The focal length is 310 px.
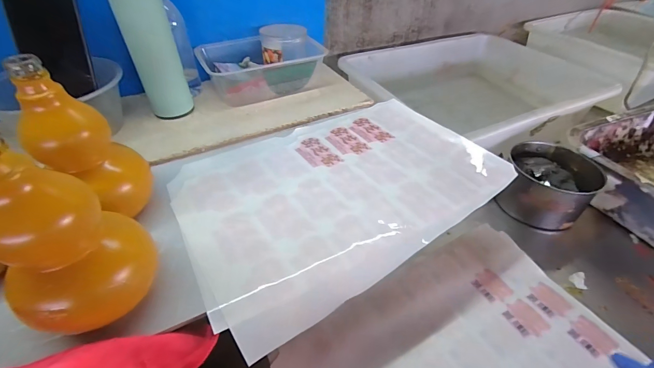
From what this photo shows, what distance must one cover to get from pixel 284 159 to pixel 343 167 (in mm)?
82

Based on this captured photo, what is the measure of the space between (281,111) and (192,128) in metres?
0.141

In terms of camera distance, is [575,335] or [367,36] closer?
[575,335]

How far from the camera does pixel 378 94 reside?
0.560 metres

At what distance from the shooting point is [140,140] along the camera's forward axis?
439 millimetres

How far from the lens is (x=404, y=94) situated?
0.768 metres

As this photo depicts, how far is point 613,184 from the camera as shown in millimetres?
499

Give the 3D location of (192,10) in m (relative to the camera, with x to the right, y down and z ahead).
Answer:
(-0.218, -0.281, 0.507)

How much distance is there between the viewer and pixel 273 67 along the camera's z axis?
51.7cm

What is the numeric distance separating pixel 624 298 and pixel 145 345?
0.569 metres

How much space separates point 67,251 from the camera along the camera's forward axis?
229 mm

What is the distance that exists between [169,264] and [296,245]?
0.125m

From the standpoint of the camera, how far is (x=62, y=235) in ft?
0.716

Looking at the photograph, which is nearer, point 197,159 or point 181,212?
point 181,212

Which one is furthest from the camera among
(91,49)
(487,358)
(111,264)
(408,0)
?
(408,0)

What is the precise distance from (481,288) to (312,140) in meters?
0.318

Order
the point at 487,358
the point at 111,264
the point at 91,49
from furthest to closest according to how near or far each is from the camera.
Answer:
the point at 91,49 → the point at 487,358 → the point at 111,264

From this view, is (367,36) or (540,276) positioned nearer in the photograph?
(540,276)

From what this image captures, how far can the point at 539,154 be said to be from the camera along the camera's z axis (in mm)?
570

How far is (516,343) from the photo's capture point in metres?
0.379

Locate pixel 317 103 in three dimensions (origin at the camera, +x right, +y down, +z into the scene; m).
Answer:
(-0.017, -0.140, 0.546)

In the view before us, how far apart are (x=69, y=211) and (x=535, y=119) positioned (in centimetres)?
63.8

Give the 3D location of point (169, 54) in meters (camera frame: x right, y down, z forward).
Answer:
(-0.227, -0.187, 0.453)
